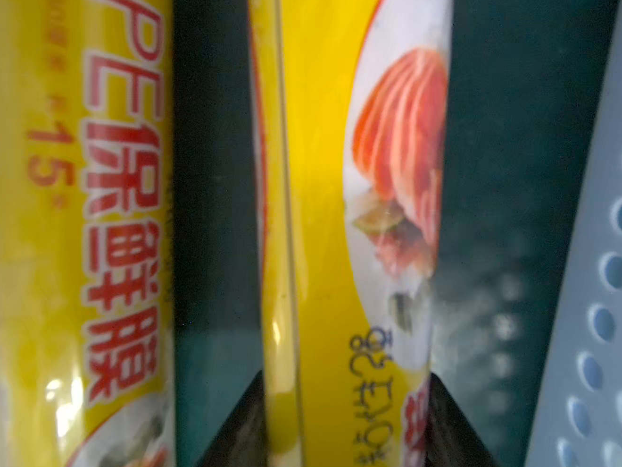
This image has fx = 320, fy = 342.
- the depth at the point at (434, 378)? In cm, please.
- about 7.6 cm
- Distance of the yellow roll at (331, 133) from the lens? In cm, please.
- about 5.7 cm
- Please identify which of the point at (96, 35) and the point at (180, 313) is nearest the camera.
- the point at (96, 35)
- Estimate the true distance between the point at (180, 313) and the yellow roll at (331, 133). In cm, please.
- about 9.3 cm
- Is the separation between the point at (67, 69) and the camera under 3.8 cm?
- no
